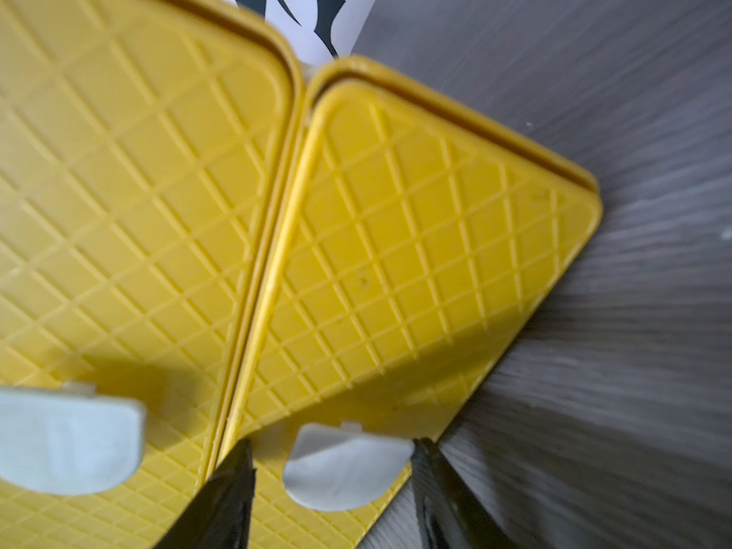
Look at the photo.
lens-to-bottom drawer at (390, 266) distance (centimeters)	6.9
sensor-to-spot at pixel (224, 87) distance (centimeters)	4.9
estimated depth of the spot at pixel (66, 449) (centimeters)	6.7
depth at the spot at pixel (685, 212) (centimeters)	6.7
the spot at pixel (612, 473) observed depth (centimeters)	6.8
